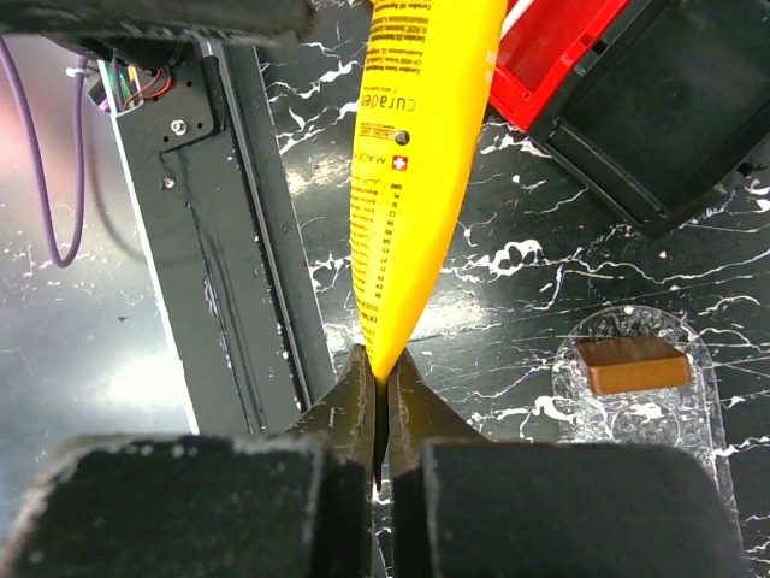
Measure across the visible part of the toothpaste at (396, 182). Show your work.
Physical size ~ 2.8 cm
Edge pixels: (351, 176), (464, 193)
Size in pixels = sqrt((464 - 351)**2 + (193 - 176)**2) = 114 px
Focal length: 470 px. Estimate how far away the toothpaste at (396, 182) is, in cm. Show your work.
Depth = focal length * physical size / size in pixels = 470 * 2.8 / 114 = 11.5 cm
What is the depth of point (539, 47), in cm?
36.3
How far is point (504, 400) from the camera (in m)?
0.402
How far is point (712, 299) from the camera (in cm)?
35.3
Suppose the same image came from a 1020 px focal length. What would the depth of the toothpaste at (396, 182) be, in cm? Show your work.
Depth = focal length * physical size / size in pixels = 1020 * 2.8 / 114 = 25.1 cm
